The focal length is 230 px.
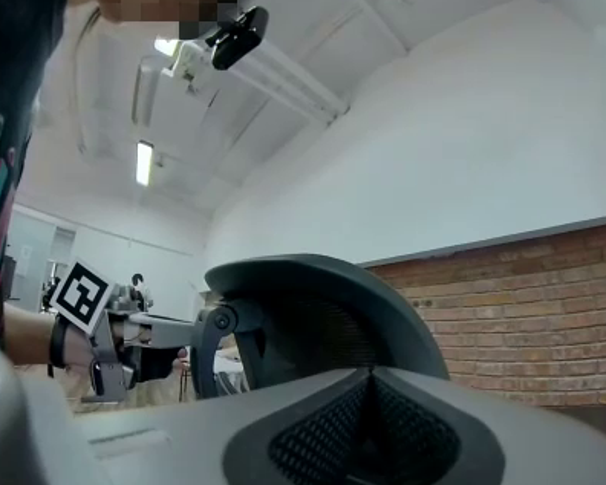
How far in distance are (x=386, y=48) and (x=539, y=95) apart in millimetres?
1224

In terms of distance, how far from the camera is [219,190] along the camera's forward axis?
3.937 metres

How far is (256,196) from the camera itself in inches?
111.16

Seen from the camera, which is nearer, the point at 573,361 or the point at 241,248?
the point at 573,361

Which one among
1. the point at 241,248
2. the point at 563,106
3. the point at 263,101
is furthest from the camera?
the point at 241,248

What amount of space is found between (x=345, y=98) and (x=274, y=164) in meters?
1.128

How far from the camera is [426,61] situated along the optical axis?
1133mm

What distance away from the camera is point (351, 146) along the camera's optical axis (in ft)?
4.982

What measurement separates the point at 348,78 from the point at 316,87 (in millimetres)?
351

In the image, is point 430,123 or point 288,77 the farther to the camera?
point 288,77

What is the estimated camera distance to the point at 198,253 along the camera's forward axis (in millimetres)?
4560

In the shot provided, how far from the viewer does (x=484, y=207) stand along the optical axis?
2.270 feet

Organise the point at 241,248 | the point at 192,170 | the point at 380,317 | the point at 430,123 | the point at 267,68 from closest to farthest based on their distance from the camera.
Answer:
the point at 380,317, the point at 430,123, the point at 267,68, the point at 241,248, the point at 192,170

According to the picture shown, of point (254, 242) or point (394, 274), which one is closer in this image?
point (394, 274)

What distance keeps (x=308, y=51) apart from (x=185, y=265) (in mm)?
4014

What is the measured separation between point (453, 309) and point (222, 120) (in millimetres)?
2781

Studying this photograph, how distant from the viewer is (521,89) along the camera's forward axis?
61.5 centimetres

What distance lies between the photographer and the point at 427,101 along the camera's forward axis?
105.1cm

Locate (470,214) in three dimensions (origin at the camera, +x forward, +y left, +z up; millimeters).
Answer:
(732, -635, 118)

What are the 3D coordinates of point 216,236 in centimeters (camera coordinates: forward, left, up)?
(405.9, 148.5, 11.0)

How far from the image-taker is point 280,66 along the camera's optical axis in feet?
5.039

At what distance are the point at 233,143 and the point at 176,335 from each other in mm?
2945

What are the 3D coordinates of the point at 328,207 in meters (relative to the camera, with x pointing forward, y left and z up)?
(1.541, -0.163, 0.236)
